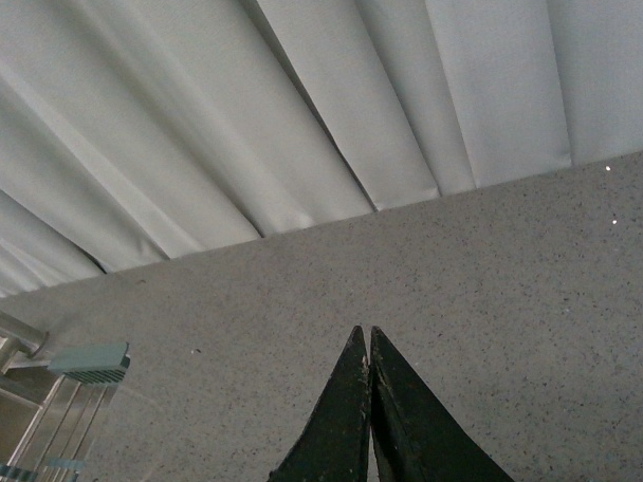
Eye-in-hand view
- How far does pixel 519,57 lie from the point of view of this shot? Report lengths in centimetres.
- About 35.3 centimetres.
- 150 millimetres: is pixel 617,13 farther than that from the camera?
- Yes.
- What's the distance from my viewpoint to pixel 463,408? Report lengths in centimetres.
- About 33.9 centimetres.
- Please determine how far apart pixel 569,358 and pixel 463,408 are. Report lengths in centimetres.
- About 9.0 centimetres.
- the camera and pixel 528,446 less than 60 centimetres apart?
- Yes.
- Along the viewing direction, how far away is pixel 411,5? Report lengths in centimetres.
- About 35.3 centimetres.
